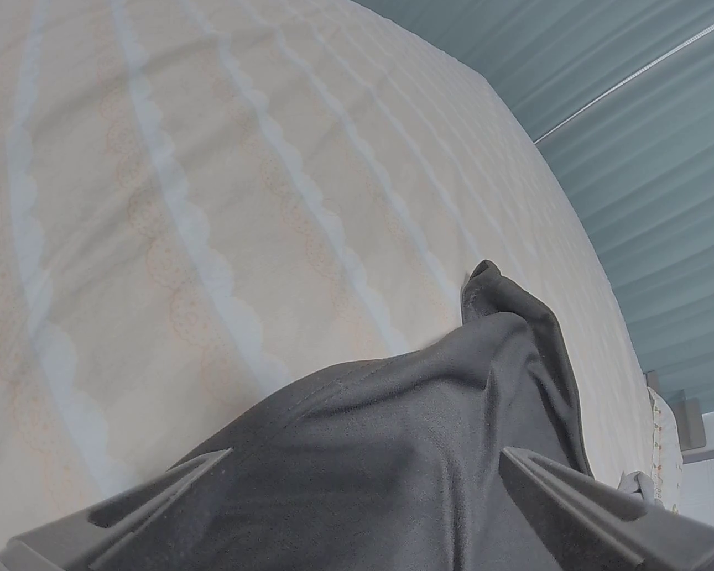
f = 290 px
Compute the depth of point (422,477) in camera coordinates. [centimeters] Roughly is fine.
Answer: roughly 13 centimeters
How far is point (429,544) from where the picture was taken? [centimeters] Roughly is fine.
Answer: roughly 12 centimeters
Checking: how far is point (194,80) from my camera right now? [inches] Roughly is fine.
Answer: roughly 6 inches
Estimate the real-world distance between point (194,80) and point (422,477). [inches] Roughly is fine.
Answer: roughly 11 inches
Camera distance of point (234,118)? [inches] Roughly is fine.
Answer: roughly 7 inches
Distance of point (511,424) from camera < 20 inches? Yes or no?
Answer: yes
